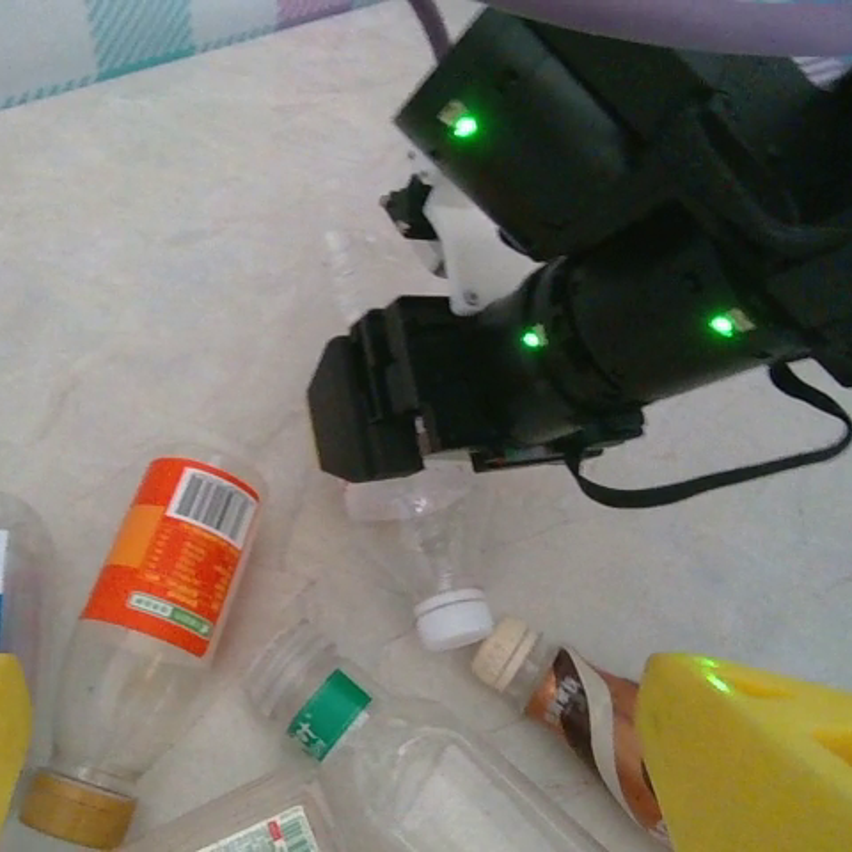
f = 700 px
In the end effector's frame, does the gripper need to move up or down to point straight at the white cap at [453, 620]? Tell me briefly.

Move down.

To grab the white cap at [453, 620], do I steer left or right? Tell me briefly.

The white cap at [453, 620] lies to the gripper's right.

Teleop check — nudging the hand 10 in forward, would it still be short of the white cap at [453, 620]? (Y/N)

N

